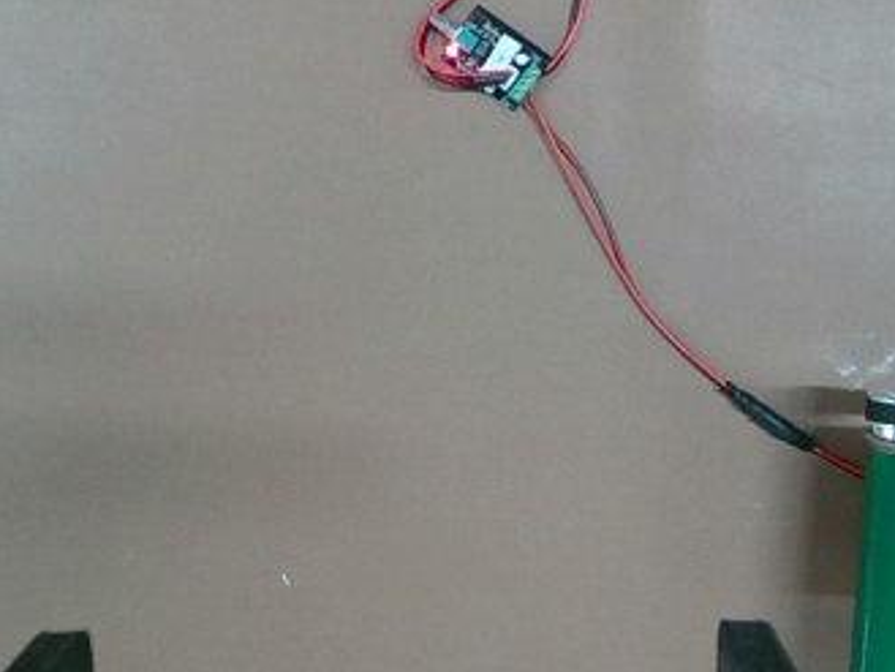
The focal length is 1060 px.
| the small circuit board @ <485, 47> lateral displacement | right 0.013 meters |
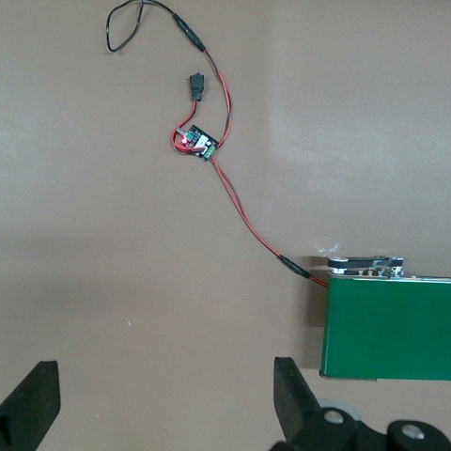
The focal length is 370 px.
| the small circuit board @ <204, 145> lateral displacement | right 0.028 meters |
